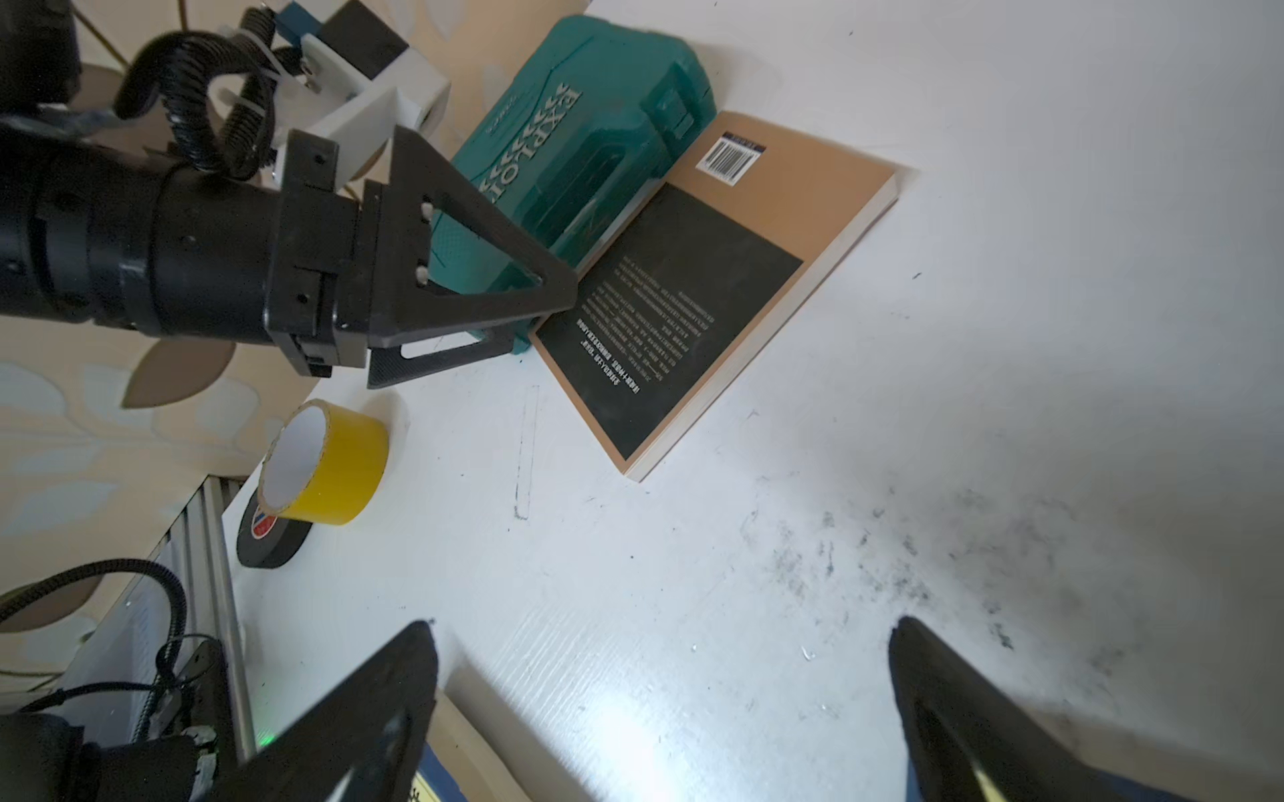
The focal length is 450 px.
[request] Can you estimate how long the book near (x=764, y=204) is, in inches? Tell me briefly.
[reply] Along its longest axis, the book near (x=764, y=204) measures 8.3in.
